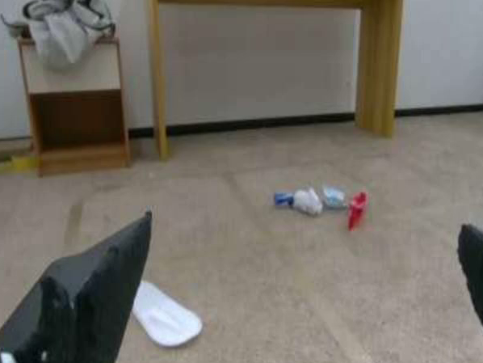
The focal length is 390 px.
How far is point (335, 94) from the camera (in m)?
2.685
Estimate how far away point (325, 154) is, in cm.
206.6
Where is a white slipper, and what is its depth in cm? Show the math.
Position in the image: (171, 325)
Opposite edges: (150, 336), (175, 301)
Apparent size = √((175 − 150)² + (336 − 301)²) = 43 px
Real size ≈ 10.2 cm
Depth = focal length × real size / apparent size = 390 × 10.2 / 43 = 92.5 cm
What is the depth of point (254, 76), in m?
2.465
